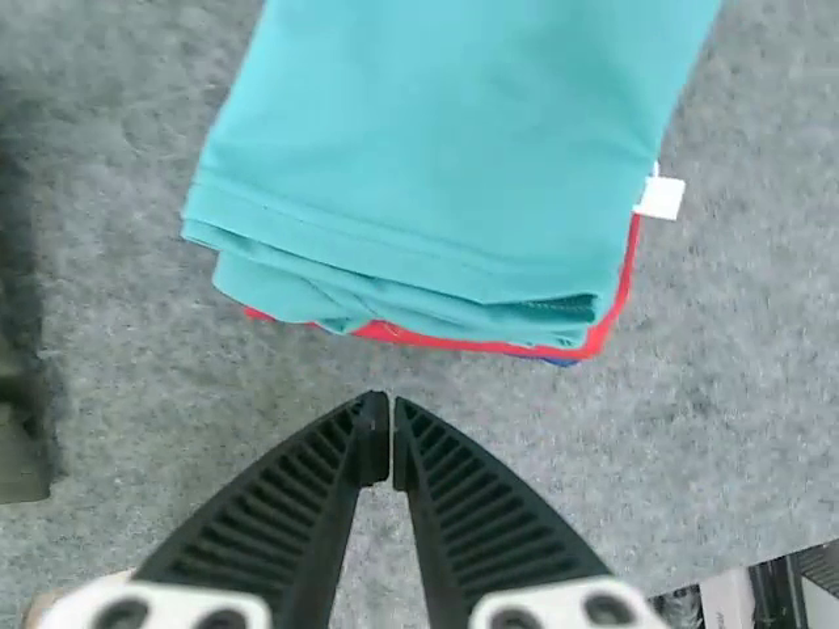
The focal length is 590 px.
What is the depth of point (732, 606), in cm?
127.6
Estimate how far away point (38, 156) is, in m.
0.24
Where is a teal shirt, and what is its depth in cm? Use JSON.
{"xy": [446, 157], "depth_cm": 19.4}
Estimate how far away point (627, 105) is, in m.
0.20
